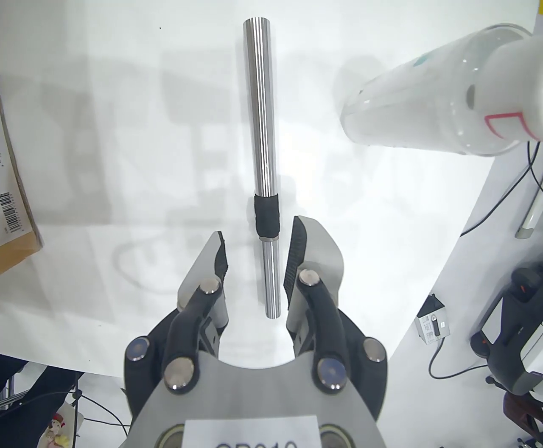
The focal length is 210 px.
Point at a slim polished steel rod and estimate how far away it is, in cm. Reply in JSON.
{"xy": [261, 105], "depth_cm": 13.4}
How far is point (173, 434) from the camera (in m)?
0.053
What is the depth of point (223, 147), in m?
0.152
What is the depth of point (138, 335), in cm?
23.0
